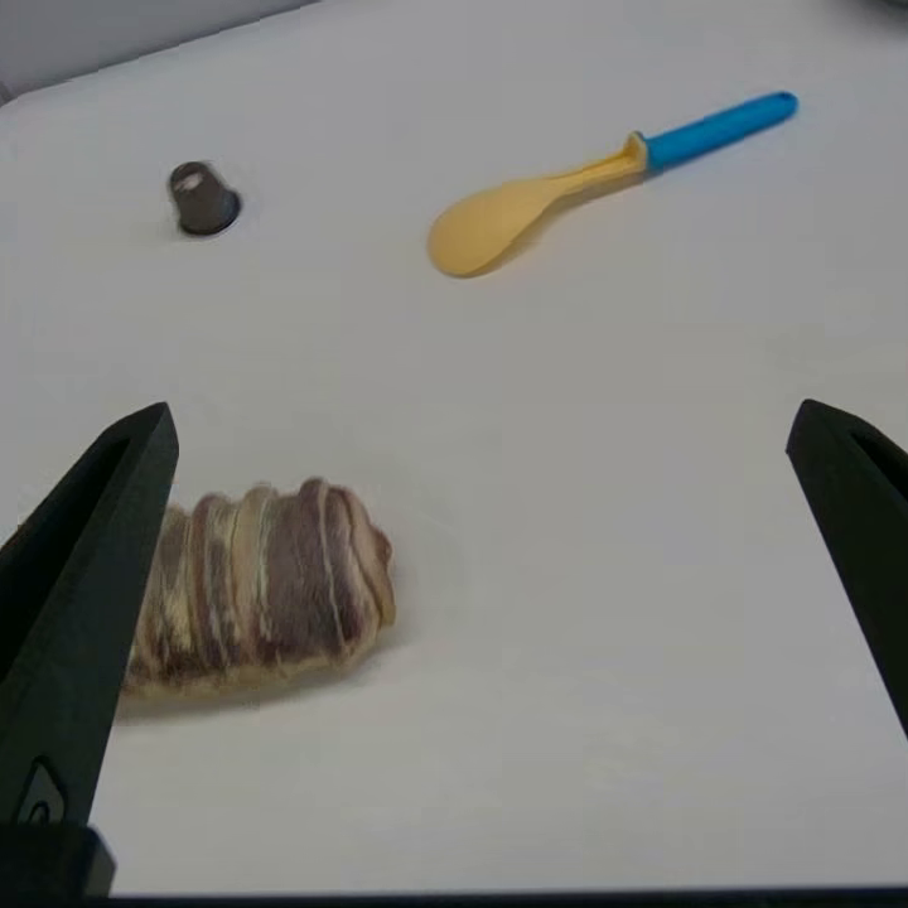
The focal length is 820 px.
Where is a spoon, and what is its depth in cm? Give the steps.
Location: (479, 225)
Opposite edges: (429, 257), (716, 113)
Apparent size = √((716 − 429)² + (257 − 113)²) = 321 px
Real size ≈ 14.2 cm
Distance = focal length × real size / apparent size = 820 × 14.2 / 321 = 36.3 cm
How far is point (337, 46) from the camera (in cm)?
46.5
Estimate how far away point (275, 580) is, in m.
0.259
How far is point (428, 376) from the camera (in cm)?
33.5
